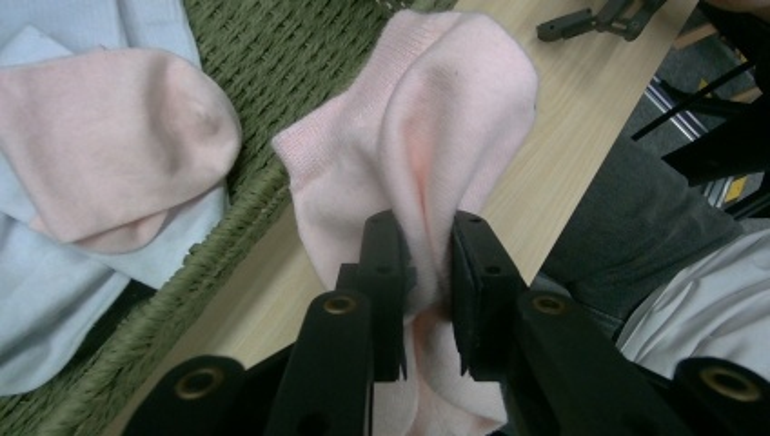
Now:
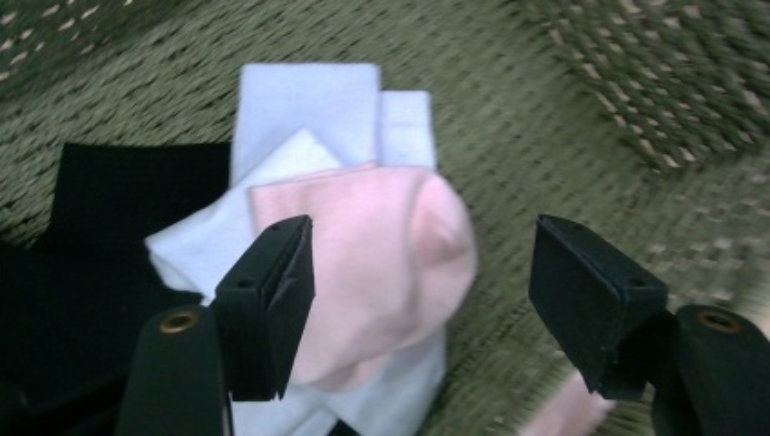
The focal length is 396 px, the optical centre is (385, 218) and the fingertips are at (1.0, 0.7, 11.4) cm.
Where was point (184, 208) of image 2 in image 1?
out of view
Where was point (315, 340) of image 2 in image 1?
[74, 205]
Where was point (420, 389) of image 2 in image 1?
[200, 239]
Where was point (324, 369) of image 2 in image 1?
[88, 229]
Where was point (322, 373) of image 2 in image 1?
[86, 232]
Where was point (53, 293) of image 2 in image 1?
out of view
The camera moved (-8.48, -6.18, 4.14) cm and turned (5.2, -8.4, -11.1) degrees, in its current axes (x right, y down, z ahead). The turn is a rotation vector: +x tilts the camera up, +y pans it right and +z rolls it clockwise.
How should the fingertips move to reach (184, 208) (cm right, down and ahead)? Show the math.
Match in image 1: out of view, so can't triangulate
Depth by eye: about 18.5 cm
Right of the camera = (x - centre x) * depth / focal length = (184 - 385) * 18.5 / 396 = -9.4 cm
Down from the camera = (y - centre y) * depth / focal length = (208 - 218) * 18.5 / 396 = -0.5 cm
From the fingertips = (right, down, depth) - fingertips = (-9.4, -0.5, 18.5) - (1.0, 0.7, 11.4) = (-10.4, -1.2, 7.1) cm
Between the fingers? no
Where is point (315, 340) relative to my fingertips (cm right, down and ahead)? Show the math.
Match in image 1: (74, 205)
Lens distortion: small
With the camera's turn undone = (74, 205) rotated by (-5.2, 8.4, 11.1) degrees = (164, 192)
Parallax in x = 164 - 315 = -151 px
Pixels from centre = 164 - 385 = -221 px
Depth = (focal length * move right - pixels from centre * move ahead) / parallax = (396 * (-8.48) - (-221) * 4.14) / (-151) = (-3358.08 - (-914.94)) / (-151) = -2443.14 / (-151) = 16.2 cm
Right of the camera = (x - centre x) * depth / focal length = (315 - 385) * 16.2 / 396 = -2.9 cm
Down from the camera = (y - centre y) * depth / focal length = (340 - 218) * 16.2 / 396 = 5.0 cm
From the fingertips = (right, down, depth) - fingertips = (-2.9, 5.0, 16.2) - (1.0, 0.7, 11.4) = (-3.9, 4.3, 4.8) cm
Between the fingers? no
